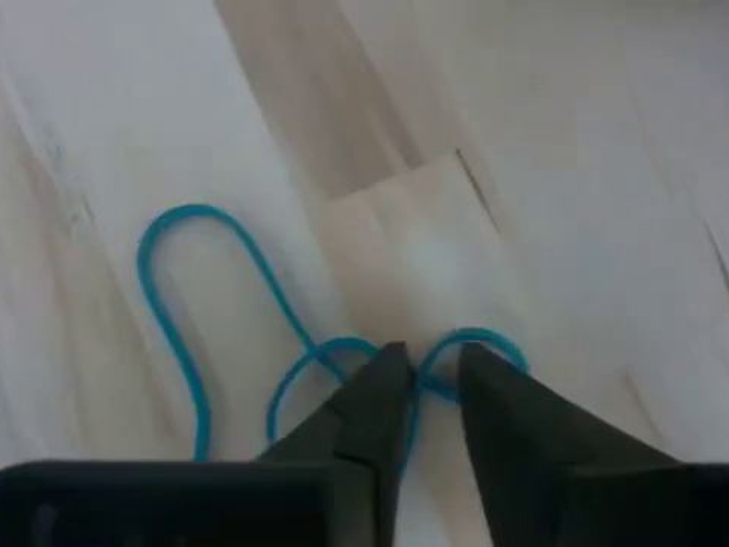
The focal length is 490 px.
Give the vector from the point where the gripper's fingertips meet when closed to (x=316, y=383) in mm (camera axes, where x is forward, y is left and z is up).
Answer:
(-12, 24, -2)

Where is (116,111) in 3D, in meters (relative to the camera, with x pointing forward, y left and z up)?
(0.100, 0.049, 0.032)

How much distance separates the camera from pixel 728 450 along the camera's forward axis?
0.315ft

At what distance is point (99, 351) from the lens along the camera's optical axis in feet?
0.317

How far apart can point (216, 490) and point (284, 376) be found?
61 millimetres

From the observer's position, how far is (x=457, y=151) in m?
0.099

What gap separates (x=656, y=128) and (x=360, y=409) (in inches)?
3.30

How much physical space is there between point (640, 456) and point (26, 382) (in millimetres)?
106

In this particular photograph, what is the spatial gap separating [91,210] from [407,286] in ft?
0.209

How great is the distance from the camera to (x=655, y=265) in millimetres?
98

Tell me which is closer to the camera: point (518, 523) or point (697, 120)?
point (518, 523)

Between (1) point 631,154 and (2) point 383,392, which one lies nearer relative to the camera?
(2) point 383,392

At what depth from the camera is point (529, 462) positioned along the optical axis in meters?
0.068

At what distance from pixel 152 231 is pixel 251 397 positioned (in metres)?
0.038

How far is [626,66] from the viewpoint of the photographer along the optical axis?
0.101m

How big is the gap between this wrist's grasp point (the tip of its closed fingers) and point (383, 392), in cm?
3.2

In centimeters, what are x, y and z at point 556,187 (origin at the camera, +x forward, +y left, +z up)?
(9.9, -3.9, 1.7)

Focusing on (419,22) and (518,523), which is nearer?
(518,523)

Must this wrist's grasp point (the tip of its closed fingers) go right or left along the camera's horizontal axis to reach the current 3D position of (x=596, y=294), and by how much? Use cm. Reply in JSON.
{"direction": "right", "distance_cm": 3.2}

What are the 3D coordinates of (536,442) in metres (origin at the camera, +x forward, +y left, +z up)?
(0.065, -0.023, -0.023)

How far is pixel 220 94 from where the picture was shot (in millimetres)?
100

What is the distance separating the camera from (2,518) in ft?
0.123

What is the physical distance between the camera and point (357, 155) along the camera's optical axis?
9.9 centimetres

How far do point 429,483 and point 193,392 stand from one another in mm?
49

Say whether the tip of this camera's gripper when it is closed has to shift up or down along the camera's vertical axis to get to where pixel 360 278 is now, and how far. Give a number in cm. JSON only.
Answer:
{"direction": "up", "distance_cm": 1.8}
